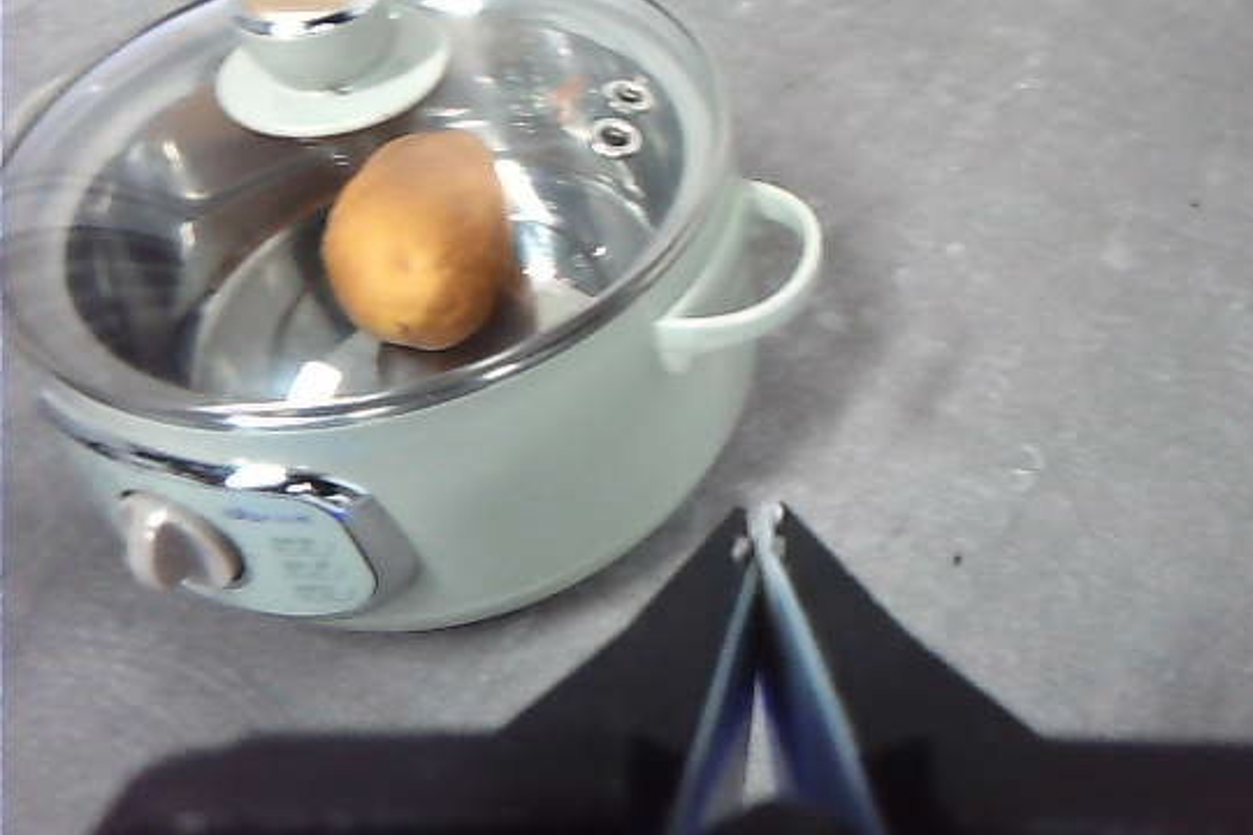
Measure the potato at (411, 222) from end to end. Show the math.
True size ~ 8.1 cm
Edges: (394, 140), (439, 349)
Size in the image = sqrt((439 - 394)**2 + (349 - 140)**2) = 214 px
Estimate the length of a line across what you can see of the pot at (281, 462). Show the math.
True size ~ 22.0 cm
Edges: (72, 456), (726, 114)
Size in the image = sqrt((726 - 72)**2 + (456 - 114)**2) = 738 px
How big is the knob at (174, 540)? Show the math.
True size ~ 2.8 cm
Edges: (127, 542), (229, 538)
Size in the image = sqrt((229 - 127)**2 + (542 - 538)**2) = 102 px
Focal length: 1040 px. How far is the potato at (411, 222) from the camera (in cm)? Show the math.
Depth = focal length * true size / size in the image = 1040 * 8.1 / 214 = 39.4 cm
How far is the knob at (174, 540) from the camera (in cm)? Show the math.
Depth = focal length * true size / size in the image = 1040 * 2.8 / 102 = 28.5 cm
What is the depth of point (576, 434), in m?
0.311
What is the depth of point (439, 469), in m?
0.294
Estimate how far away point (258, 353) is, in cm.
41.6
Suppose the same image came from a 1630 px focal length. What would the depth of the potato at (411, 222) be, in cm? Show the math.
Depth = focal length * true size / size in the image = 1630 * 8.1 / 214 = 61.7 cm
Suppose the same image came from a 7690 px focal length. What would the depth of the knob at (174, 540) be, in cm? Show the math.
Depth = focal length * true size / size in the image = 7690 * 2.8 / 102 = 211.1 cm
